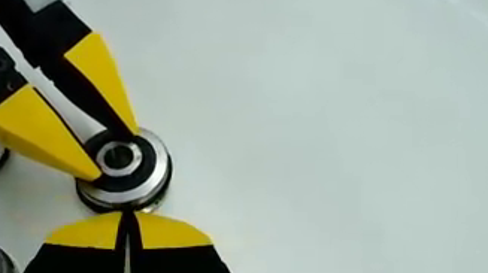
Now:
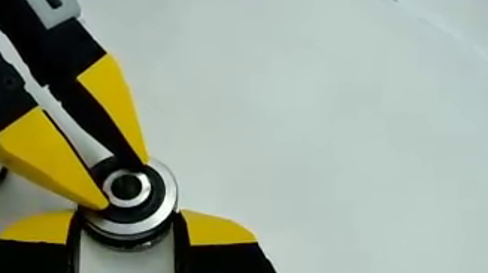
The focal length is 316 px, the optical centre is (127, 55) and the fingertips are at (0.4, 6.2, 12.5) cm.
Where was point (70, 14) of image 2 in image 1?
out of view
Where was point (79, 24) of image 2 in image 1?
[65, 6]
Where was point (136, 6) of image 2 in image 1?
out of view
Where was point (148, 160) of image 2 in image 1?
[138, 130]
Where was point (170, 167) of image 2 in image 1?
[160, 136]
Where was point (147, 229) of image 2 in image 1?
[140, 196]
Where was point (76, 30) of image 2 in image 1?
[62, 11]
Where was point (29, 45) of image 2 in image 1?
[18, 29]
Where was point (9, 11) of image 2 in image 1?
out of view
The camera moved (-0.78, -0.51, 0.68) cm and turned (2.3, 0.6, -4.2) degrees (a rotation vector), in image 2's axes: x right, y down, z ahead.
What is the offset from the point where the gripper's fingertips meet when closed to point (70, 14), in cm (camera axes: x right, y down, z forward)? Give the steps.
Match in image 1: out of view, so can't triangulate
Estimated depth ≈ 13.4 cm
Right of the camera = (x - centre x) * depth / focal length = (70 - 127) * 13.4 / 316 = -2.4 cm
Down from the camera = (y - centre y) * depth / focal length = (14 - 55) * 13.4 / 316 = -1.7 cm
Offset = (right, down, depth) - fingertips = (-2.4, -1.7, 13.4) - (0.4, 6.2, 12.5) = (-2.8, -7.9, 0.9) cm
Would closing now pinch that exact spot? no
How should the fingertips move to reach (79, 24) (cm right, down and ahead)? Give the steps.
Match in image 1: (65, 6)
Lens distortion: too large to triangulate
Estimated depth ≈ 13.4 cm
Right of the camera = (x - centre x) * depth / focal length = (79 - 127) * 13.4 / 316 = -2.0 cm
Down from the camera = (y - centre y) * depth / focal length = (24 - 55) * 13.4 / 316 = -1.3 cm
Offset = (right, down, depth) - fingertips = (-2.0, -1.3, 13.4) - (0.4, 6.2, 12.5) = (-2.4, -7.5, 0.9) cm
Would closing now pinch that exact spot? no
